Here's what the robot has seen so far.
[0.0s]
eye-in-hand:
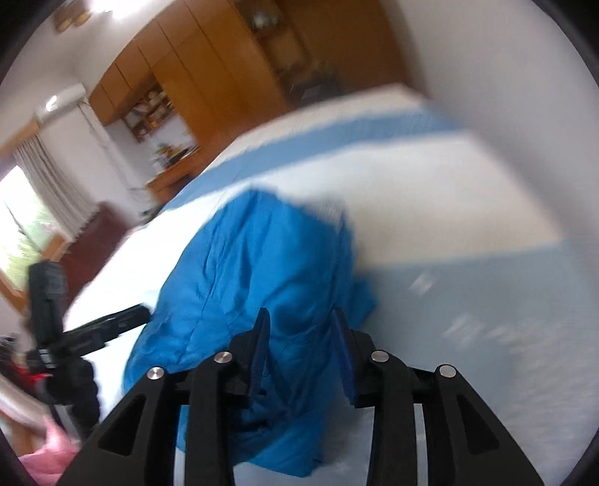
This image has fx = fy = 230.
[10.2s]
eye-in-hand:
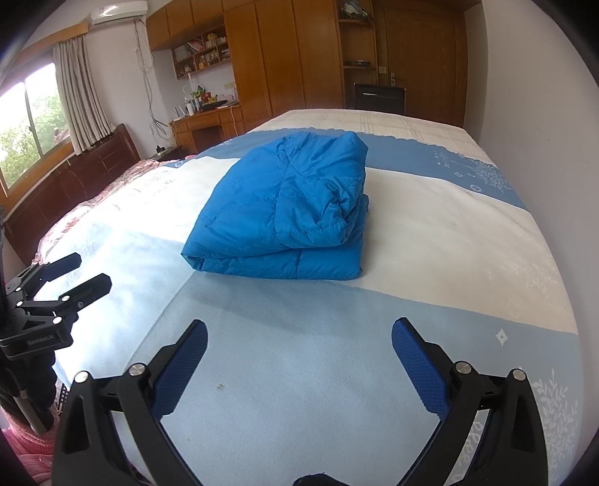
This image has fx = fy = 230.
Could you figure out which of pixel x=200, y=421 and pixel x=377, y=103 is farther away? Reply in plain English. When pixel x=200, y=421 and pixel x=377, y=103 are compared by camera distance, the farther is pixel x=377, y=103.
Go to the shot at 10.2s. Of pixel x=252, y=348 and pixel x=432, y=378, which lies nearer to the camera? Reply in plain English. Pixel x=252, y=348 and pixel x=432, y=378 differ in depth, and the closer of them is pixel x=432, y=378.
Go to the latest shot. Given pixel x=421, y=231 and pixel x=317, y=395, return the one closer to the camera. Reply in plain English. Checking pixel x=421, y=231 against pixel x=317, y=395, the one with less depth is pixel x=317, y=395.
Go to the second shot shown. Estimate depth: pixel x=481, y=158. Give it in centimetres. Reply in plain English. The z-distance from the camera to pixel x=481, y=158 is 58 cm.
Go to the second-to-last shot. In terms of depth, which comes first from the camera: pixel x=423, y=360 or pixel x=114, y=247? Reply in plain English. Out of pixel x=423, y=360 and pixel x=114, y=247, closest to the camera is pixel x=423, y=360.
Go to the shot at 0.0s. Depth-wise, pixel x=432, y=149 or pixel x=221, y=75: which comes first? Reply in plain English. Looking at pixel x=432, y=149 and pixel x=221, y=75, what sits nearer the lens is pixel x=432, y=149.
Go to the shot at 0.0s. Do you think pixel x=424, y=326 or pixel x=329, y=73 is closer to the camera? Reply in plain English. Between pixel x=329, y=73 and pixel x=424, y=326, the nearer to the camera turns out to be pixel x=424, y=326.
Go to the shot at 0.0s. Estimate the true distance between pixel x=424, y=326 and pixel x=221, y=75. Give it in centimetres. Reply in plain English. A string stretched from pixel x=424, y=326 to pixel x=221, y=75 would measure 245 cm.
